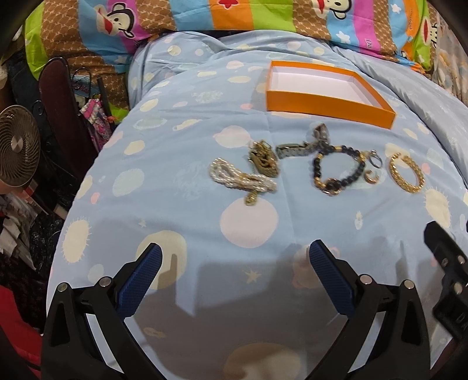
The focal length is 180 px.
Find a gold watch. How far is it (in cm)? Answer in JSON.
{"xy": [263, 162], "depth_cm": 17.0}
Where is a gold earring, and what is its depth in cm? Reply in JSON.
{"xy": [371, 177], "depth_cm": 14.8}
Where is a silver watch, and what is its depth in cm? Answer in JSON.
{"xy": [304, 146], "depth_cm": 17.7}
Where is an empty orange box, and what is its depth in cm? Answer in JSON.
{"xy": [328, 104], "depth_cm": 19.9}
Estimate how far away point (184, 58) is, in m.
0.474
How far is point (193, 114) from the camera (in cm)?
25.9
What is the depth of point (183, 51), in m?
0.463
